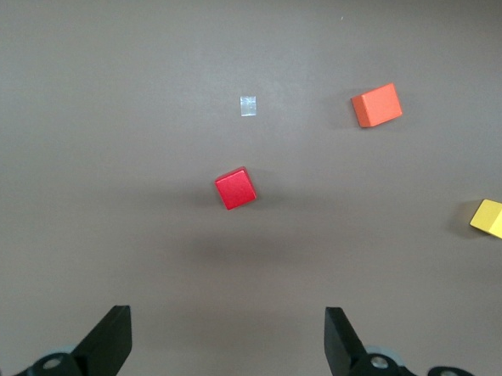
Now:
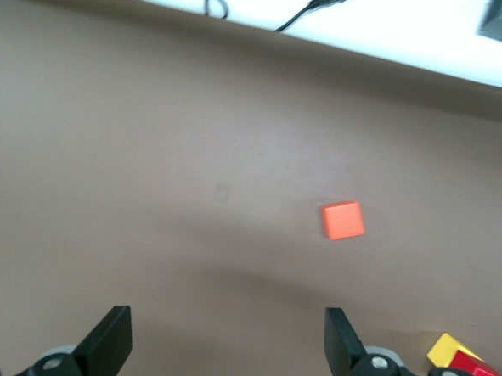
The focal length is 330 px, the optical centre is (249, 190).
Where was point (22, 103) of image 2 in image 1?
[5, 47]
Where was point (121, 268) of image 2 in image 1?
[159, 204]
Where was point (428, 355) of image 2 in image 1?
[471, 222]
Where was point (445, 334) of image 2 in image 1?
[485, 200]
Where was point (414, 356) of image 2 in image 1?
[459, 227]
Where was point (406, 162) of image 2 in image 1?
[431, 35]
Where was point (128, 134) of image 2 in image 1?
[135, 60]
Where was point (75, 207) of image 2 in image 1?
[95, 151]
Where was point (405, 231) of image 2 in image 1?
[438, 107]
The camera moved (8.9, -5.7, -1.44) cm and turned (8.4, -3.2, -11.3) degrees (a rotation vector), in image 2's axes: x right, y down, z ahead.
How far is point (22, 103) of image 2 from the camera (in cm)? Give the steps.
Same point in image 1: (5, 47)
Lens distortion: small
With the camera's turn undone = (5, 47) rotated by (-8.4, 3.2, 11.3) degrees = (70, 67)
Disparity in x = 70 - 22 = 48 px
Pixels from centre = 70 - 249 = -179 px
Depth = (focal length × move right - pixels from centre × move ahead) / disparity = (330 × 8.9 - (-179) × (-1.44)) / 48 = (2937 - 257.76) / 48 = 2679.24 / 48 = 55.8 cm
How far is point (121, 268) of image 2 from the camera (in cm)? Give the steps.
Same point in image 1: (159, 204)
Lens distortion: small
With the camera's turn undone = (159, 204) rotated by (-8.4, 3.2, 11.3) degrees = (172, 236)
Disparity in x = 172 - 121 = 51 px
Pixels from centre = 172 - 249 = -77 px
Depth = (focal length × move right - pixels from centre × move ahead) / disparity = (330 × 8.9 - (-77) × (-1.44)) / 51 = (2937 - 110.88) / 51 = 2826.12 / 51 = 55.4 cm
